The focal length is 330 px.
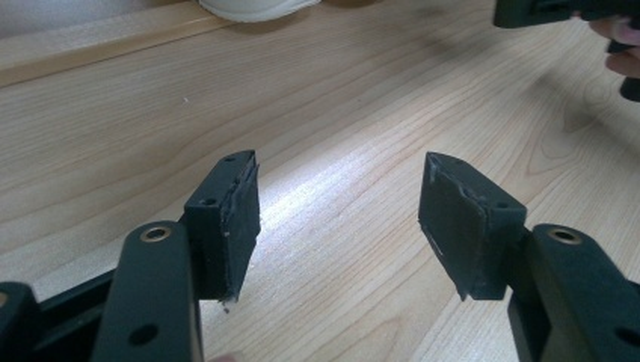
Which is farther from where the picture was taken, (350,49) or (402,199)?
(350,49)

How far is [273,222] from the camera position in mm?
155

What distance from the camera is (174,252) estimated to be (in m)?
0.068

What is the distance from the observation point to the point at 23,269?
0.396 feet

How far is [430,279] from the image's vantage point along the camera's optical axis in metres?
0.160

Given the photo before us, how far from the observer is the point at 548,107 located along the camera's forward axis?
0.264m

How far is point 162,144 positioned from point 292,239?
0.080 metres

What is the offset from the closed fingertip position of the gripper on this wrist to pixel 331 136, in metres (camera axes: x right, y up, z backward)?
(0.002, 0.021, -0.083)

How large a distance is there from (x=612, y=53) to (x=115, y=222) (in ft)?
1.082

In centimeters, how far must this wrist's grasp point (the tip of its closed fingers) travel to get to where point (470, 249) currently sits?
4.7

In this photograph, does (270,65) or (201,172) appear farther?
(270,65)

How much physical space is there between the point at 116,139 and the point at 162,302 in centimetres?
12.9

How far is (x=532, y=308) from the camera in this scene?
0.069m

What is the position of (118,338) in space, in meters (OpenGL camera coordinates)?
(-0.031, -0.024, -0.049)

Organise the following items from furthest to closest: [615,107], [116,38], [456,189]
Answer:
[615,107] → [116,38] → [456,189]

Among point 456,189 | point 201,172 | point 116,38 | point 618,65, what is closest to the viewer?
point 456,189

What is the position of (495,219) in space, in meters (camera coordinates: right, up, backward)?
(0.041, -0.009, -0.076)

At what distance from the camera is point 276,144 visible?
0.586 feet

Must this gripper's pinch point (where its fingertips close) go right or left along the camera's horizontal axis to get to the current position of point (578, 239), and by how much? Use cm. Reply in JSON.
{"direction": "right", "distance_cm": 5.1}

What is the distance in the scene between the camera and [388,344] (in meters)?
0.140

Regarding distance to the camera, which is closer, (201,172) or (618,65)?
(201,172)

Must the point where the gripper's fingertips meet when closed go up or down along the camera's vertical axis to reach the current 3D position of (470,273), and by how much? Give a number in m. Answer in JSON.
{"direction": "down", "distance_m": 0.028}

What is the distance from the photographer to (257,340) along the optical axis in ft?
0.421

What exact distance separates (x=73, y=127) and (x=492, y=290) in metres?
0.184

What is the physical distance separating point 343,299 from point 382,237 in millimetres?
38

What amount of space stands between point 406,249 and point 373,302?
0.109ft

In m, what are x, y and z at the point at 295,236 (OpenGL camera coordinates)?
(-0.012, -0.026, -0.154)
